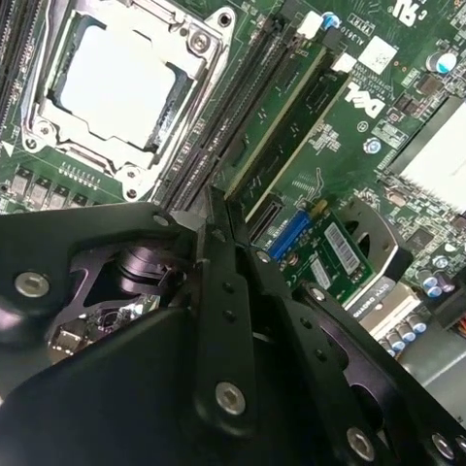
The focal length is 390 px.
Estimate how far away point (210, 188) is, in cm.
16.8
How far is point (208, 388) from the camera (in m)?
0.065
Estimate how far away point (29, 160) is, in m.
0.199
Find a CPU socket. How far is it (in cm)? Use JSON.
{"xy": [127, 73], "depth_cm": 16.9}
